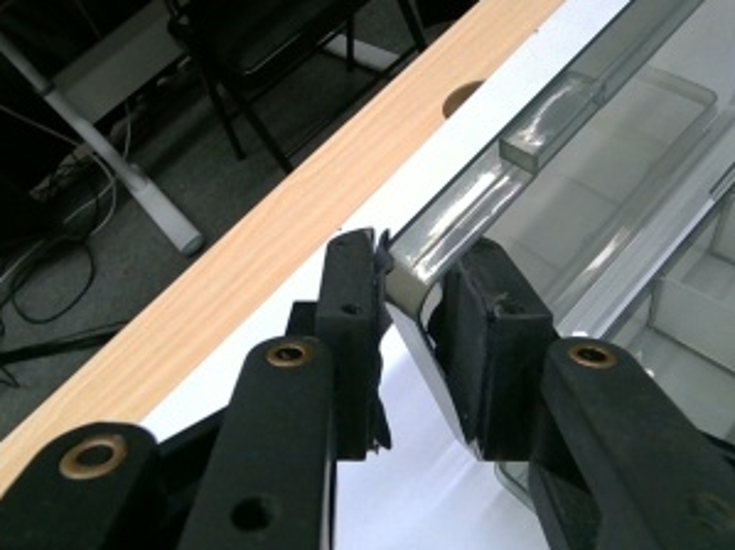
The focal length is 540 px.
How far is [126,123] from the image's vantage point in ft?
5.792

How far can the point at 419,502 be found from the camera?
231 mm

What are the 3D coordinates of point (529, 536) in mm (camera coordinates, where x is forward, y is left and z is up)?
(209, -64, -104)

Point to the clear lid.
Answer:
(640, 138)

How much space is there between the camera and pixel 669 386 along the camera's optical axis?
22.1cm

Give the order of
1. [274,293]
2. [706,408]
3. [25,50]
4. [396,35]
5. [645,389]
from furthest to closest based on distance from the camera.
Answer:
[396,35]
[25,50]
[274,293]
[706,408]
[645,389]

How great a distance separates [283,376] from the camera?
0.070m

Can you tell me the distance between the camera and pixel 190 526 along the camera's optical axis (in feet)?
0.162

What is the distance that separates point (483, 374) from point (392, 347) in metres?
0.196

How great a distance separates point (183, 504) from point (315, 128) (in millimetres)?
1513

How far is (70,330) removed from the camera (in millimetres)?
1375

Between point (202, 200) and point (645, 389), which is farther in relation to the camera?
point (202, 200)

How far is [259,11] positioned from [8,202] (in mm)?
791

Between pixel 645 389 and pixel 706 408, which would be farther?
pixel 706 408

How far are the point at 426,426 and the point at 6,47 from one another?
1.378 meters

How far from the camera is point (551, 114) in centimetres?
9.8

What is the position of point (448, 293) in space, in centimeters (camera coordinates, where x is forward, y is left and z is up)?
(10.0, -1.5, -0.3)

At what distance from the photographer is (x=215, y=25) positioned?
1063 mm
